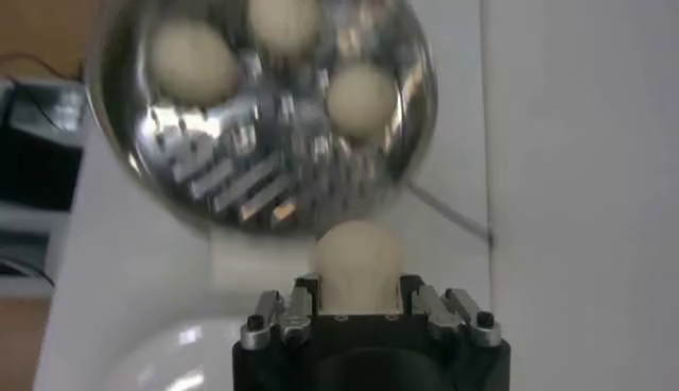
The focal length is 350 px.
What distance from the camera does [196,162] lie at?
0.339 meters

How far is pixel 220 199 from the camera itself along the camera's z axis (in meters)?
0.338

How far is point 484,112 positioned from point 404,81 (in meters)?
0.279

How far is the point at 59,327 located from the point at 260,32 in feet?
1.355

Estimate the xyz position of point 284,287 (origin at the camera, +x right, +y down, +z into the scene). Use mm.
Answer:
(-48, 72, 289)

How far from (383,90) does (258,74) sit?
0.134 m

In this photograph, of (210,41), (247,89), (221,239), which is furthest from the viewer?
(247,89)

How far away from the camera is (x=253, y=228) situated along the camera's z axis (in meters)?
0.340

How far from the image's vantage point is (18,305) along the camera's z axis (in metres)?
1.042

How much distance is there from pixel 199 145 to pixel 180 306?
0.732ft

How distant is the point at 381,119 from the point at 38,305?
1.249 metres

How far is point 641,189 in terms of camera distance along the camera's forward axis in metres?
0.331

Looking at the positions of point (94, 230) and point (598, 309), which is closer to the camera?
point (598, 309)

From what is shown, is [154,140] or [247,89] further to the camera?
[247,89]

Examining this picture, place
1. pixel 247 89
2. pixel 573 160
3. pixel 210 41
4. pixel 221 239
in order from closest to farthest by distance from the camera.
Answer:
pixel 221 239, pixel 210 41, pixel 247 89, pixel 573 160

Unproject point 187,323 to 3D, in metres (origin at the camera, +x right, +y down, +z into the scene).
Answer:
(-0.194, 0.154, 0.435)

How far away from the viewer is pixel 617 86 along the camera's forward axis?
368 mm

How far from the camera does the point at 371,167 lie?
38.0 cm

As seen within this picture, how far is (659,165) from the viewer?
31.9cm

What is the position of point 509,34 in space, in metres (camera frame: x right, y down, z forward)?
(0.264, -0.261, 0.554)

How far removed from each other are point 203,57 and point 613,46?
16.81 inches

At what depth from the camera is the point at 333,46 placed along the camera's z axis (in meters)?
0.395

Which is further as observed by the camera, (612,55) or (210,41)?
(612,55)
